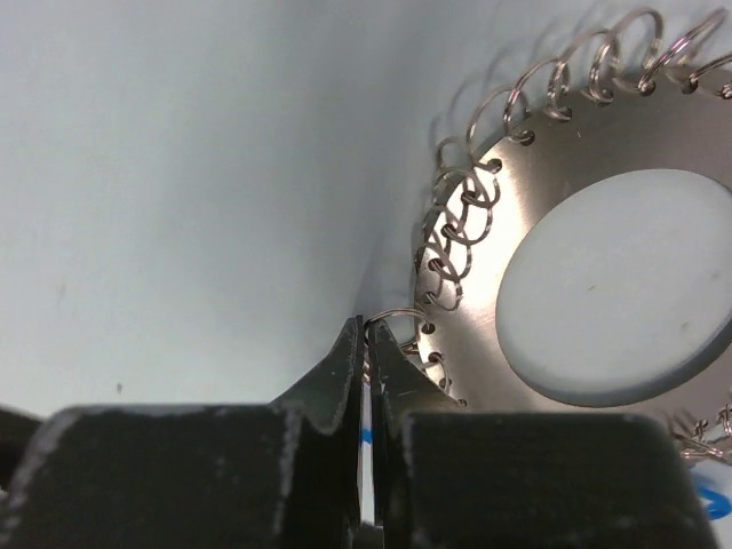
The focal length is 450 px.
Estimate how far from the lens the spot at pixel (438, 403) is. I need it in centimetres. No need to be exact. Digits only. 8
Estimate how far from the lens the metal disc at (503, 217) is. I need it in centimetres. No need to be exact. Digits only. 14
Estimate how far from the lens the spot at pixel (575, 90) is. I need it in centimetres. No need to be exact. Digits only. 13
Estimate how far from the lens the spot at pixel (192, 204) is. I need it in centimetres. No need to be exact. Digits only. 14
Estimate how far from the lens the spot at pixel (371, 127) is. I need it in centimetres. No need to be exact. Digits only. 13
